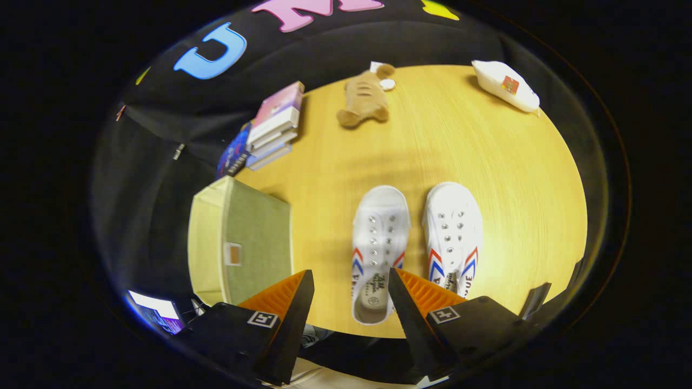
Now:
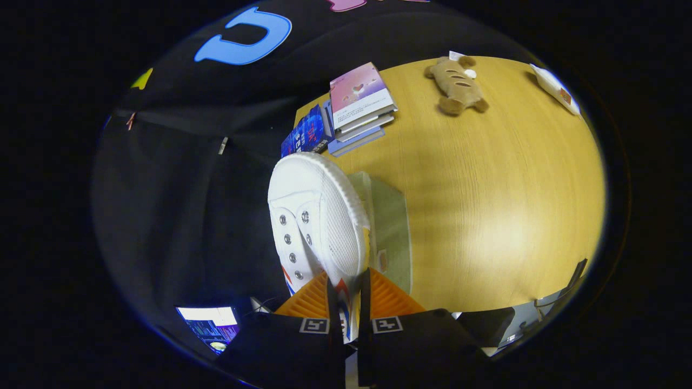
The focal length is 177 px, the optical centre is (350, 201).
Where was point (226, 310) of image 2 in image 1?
[167, 303]
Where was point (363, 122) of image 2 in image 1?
[270, 138]
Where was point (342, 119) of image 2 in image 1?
[254, 135]
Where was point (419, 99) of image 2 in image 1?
[330, 114]
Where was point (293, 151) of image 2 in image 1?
[224, 163]
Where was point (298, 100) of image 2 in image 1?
[247, 116]
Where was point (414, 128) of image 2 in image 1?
[315, 143]
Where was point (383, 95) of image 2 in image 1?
[287, 113]
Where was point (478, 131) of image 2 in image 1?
[372, 142]
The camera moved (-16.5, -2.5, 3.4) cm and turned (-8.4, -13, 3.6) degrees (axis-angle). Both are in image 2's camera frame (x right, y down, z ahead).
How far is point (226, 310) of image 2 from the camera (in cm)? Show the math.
Same point in image 1: (167, 303)
Lens distortion: too large to triangulate
Depth ~ 63.1 cm
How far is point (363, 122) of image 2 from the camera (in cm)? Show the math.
Same point in image 1: (270, 138)
Lens distortion: too large to triangulate
Depth ~ 37.9 cm
